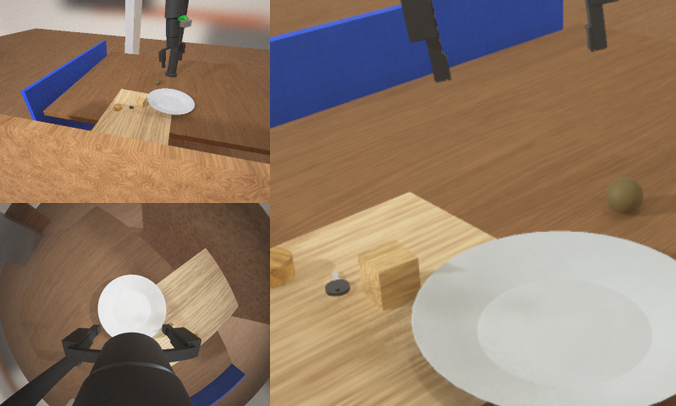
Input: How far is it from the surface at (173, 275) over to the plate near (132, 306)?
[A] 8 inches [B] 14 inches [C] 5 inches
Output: A
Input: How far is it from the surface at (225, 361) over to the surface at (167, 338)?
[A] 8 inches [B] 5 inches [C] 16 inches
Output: C
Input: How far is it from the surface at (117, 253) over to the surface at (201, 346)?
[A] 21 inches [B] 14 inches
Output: A
